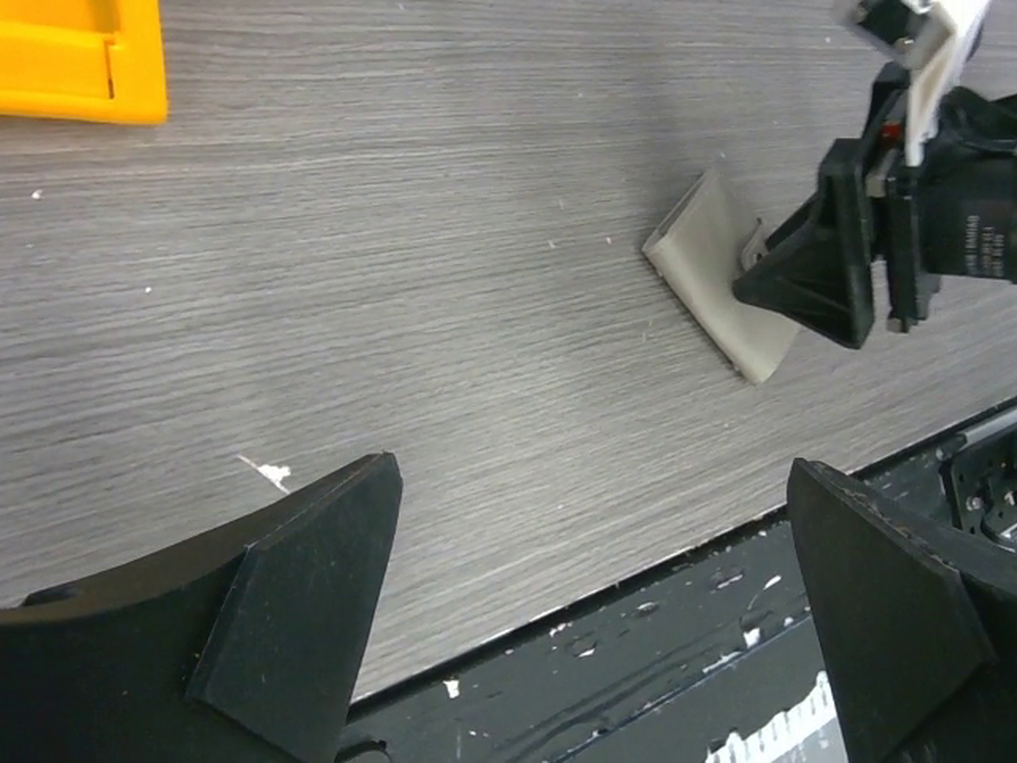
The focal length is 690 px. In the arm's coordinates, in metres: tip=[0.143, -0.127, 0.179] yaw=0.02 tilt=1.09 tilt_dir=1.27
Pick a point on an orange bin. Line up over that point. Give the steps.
Orange bin: at (58, 59)
Where the gripper would land: (385, 467)
Error right in the image ≈ -0.118 m
Error up in the image ≈ 0.125 m
Image right, in the arm's axes = (cos(yaw), sin(yaw)) = (cos(0.02), sin(0.02)) = (1.000, 0.020)
Image up, in the arm's axes = (-sin(yaw), cos(yaw)) = (-0.020, 1.000)
Move = error right × image right + error up × image up = -0.118 × (1.000, 0.020) + 0.125 × (-0.020, 1.000) = (-0.120, 0.123) m
Goal = tip + move = (0.143, -0.127) + (-0.120, 0.123) = (0.023, -0.004) m
Distance to move = √((-0.120)² + 0.123²) = 0.172 m
Lined up already (within 0.02 m)? 0.172 ≥ 0.02, so no
